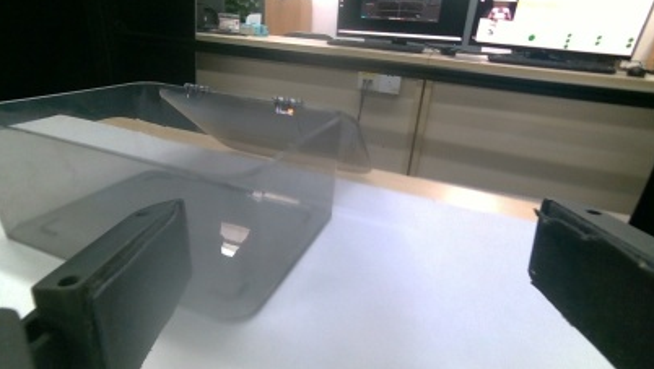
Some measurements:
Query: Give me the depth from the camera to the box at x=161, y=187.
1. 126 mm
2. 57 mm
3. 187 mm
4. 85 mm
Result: 3
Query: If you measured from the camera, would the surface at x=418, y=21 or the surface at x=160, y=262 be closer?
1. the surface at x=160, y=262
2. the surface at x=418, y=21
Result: 1
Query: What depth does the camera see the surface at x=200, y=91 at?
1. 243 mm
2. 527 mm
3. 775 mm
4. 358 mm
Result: 4
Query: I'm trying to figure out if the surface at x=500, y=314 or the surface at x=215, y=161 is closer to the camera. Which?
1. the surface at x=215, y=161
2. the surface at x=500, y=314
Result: 2
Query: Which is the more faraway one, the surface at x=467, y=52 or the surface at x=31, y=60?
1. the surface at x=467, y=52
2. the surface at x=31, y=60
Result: 1
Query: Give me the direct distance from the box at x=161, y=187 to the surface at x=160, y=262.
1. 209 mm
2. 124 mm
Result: 2
